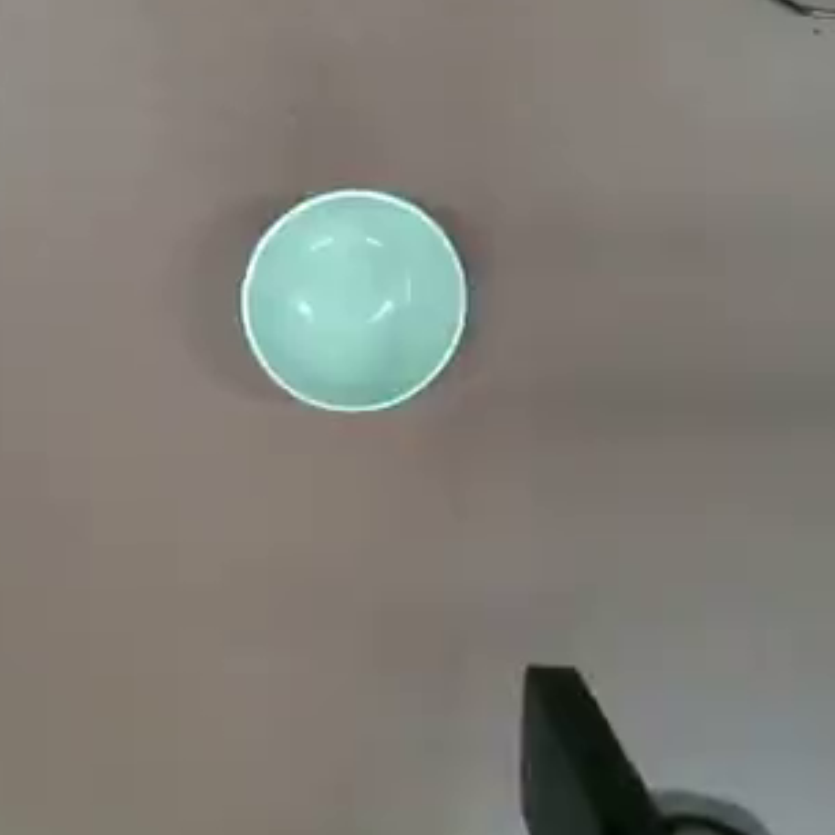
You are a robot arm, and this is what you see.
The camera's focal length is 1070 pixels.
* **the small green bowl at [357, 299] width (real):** 12 cm
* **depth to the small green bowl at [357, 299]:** 61 cm
